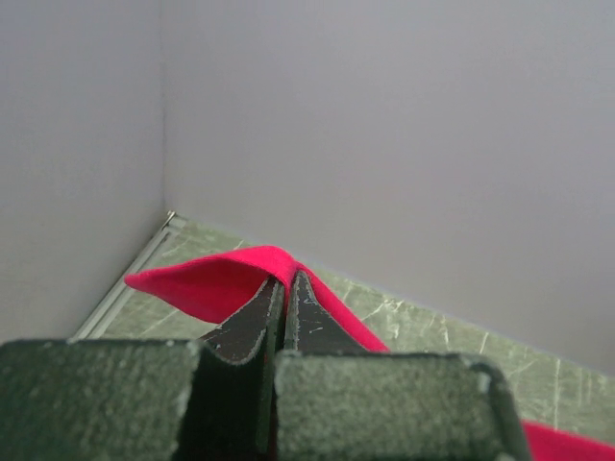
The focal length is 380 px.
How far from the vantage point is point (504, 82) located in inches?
17.58

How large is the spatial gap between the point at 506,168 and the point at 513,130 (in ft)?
0.186

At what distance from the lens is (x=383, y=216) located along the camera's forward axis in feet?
2.054

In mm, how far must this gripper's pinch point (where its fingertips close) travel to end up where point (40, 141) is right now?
373

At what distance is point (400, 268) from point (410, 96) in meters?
0.318

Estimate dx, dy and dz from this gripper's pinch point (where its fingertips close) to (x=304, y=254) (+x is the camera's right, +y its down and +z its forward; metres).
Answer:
(0.002, 0.025, 0.586)

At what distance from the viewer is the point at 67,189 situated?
0.448 metres

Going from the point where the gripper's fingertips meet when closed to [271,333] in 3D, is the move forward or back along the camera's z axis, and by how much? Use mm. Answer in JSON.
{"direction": "back", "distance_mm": 64}

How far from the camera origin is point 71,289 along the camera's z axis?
0.523m

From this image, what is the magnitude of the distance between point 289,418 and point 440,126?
52.9cm

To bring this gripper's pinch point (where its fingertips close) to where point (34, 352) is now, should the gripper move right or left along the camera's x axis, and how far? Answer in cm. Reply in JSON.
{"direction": "left", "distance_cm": 1.9}

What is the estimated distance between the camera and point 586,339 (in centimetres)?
68.0

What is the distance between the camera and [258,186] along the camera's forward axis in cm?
65.8

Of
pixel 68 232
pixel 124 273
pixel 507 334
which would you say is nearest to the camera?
pixel 68 232

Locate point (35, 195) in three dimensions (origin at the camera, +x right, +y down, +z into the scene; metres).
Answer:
(-0.292, -0.040, 0.400)

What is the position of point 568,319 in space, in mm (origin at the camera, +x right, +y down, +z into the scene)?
(466, 154, 661)

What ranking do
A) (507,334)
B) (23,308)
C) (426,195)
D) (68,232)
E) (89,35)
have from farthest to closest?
1. (507,334)
2. (426,195)
3. (68,232)
4. (23,308)
5. (89,35)

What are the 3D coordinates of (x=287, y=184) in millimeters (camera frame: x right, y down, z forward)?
(-31, -81, 637)

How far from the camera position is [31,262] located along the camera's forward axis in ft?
1.402

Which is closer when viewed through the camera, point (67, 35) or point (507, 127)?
point (67, 35)

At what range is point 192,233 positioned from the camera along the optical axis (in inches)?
28.29

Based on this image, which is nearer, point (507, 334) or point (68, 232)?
point (68, 232)

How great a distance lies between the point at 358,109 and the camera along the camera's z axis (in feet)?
1.704

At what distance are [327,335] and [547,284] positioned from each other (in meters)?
0.674

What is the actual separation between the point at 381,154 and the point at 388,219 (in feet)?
0.398

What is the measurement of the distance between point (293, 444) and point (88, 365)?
0.019 metres

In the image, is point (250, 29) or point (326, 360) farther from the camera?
point (250, 29)
